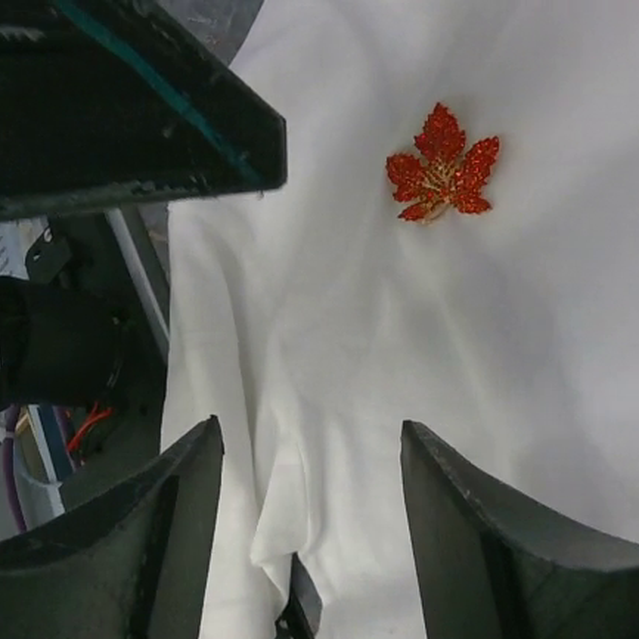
**how far do the fingers have to go forward to get to the orange-red glittering leaf-shaped brooch
A: 0.119 m
B: 0.069 m**
A

**How far forward is the cloth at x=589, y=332, measured from the fingertips along where the gripper points?
A: 0.052 m
B: 0.205 m
C: 0.103 m**
A

**Should you shift left or right to be lined up with the orange-red glittering leaf-shaped brooch?
A: left
B: right**
B

**What is the lateral distance, with direction, from the gripper tips to the cloth?
A: 0.095 m to the left
B: 0.095 m to the right**
B

